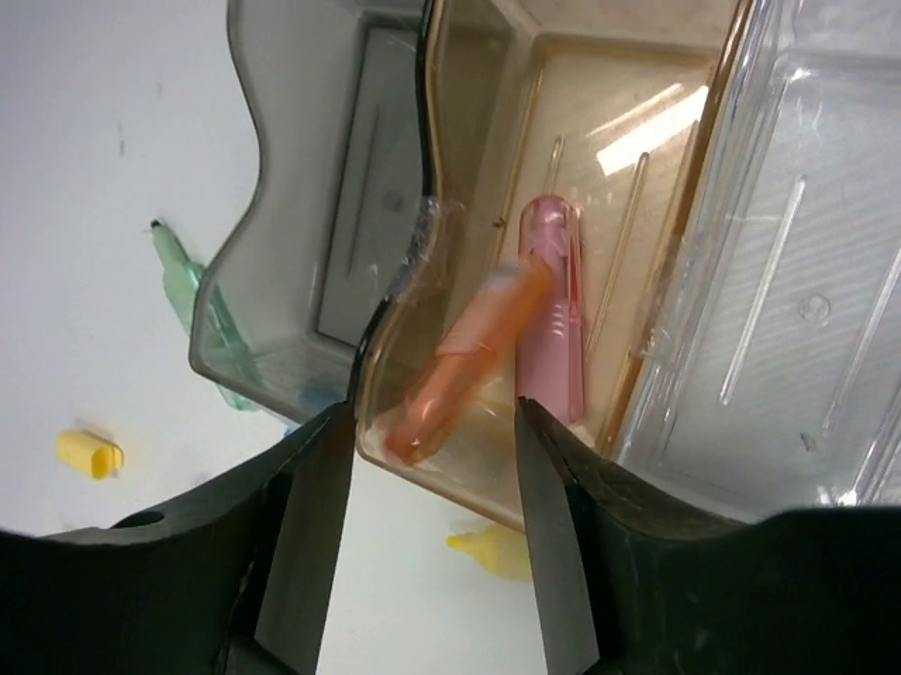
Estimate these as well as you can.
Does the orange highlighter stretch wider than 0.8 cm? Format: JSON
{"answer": true}
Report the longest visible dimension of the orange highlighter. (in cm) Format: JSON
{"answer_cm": 8.5}
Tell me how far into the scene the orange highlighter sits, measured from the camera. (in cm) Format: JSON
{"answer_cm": 19.5}
